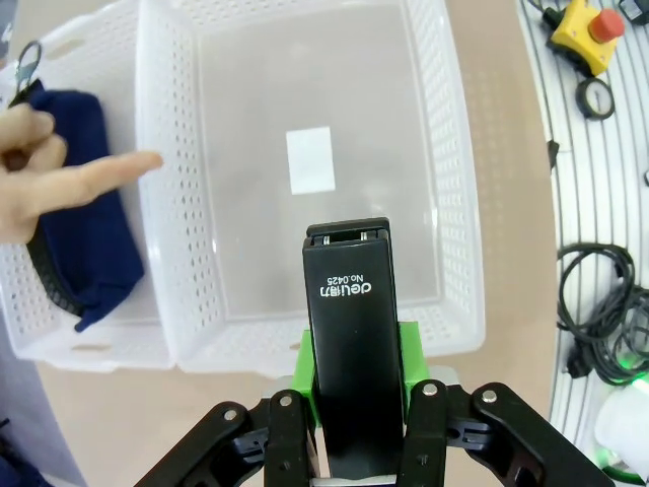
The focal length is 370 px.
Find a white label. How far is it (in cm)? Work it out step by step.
Location: (307, 146)
Edge pixels: (307, 129), (313, 192)
Size in the image = sqrt((313 - 307)**2 + (192 - 129)**2) = 63 px
Actual size ~ 5.1 cm
Depth = focal length * actual size / size in the image = 370 * 5.1 / 63 = 30.0 cm
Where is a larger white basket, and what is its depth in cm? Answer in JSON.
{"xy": [237, 75], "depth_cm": 28.4}
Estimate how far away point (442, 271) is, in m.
0.28
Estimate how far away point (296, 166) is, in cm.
29.0
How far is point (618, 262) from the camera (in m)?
0.39
